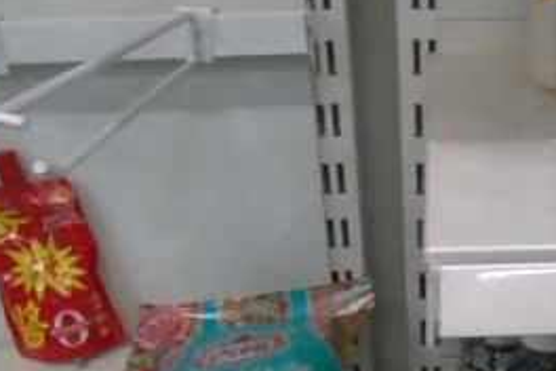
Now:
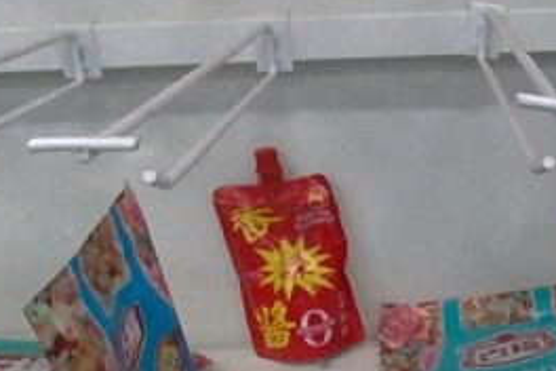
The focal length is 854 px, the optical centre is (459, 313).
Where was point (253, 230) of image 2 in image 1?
[2, 232]
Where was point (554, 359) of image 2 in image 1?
[273, 360]
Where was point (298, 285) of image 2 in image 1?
[49, 286]
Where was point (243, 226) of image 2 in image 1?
out of view
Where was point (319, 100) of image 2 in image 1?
[51, 103]
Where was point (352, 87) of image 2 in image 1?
[83, 91]
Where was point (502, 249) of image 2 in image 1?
[261, 251]
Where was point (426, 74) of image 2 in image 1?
[155, 78]
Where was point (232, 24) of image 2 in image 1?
out of view
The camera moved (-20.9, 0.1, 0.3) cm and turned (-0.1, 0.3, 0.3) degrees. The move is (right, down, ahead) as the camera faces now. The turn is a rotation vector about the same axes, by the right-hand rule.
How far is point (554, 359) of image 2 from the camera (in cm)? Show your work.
In image 1: (273, 360)
Lens distortion: small
Without the rotation = (273, 360) rotated by (0.1, -0.3, -0.3) degrees = (269, 360)
Shift in x = 269 - 554 = -285 px
Pixels from centre = 269 - 459 = -190 px
Depth = (focal length · move right - pixels from centre · move ahead) / shift = (854 · (-20.9) - (-190) · 0.3) / (-285) = (-17848.6 - (-57)) / (-285) = -17791.6 / (-285) = 62.4 cm
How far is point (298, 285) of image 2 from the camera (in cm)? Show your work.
In image 1: (49, 286)
Lens distortion: small
Without the rotation = (49, 286) rotated by (0.1, -0.3, -0.3) degrees = (43, 287)
Shift in x = 43 - 298 = -255 px
Pixels from centre = 43 - 459 = -416 px
Depth = (focal length · move right - pixels from centre · move ahead) / shift = (854 · (-20.9) - (-416) · 0.3) / (-255) = (-17848.6 - (-124.8)) / (-255) = -17723.8 / (-255) = 69.5 cm
